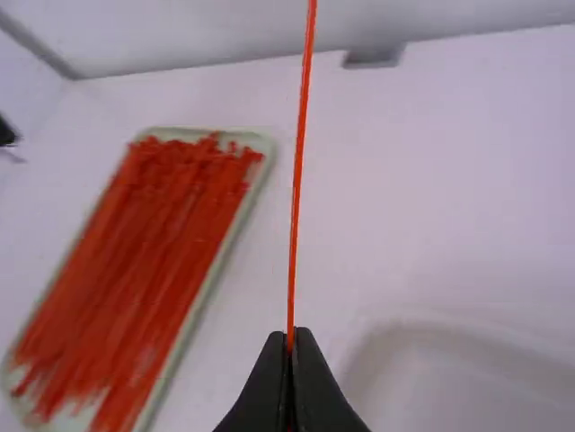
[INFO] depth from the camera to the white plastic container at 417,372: 0.23 m
